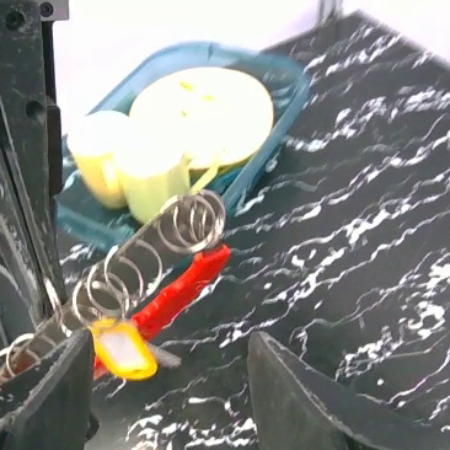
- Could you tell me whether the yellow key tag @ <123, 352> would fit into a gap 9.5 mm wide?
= no
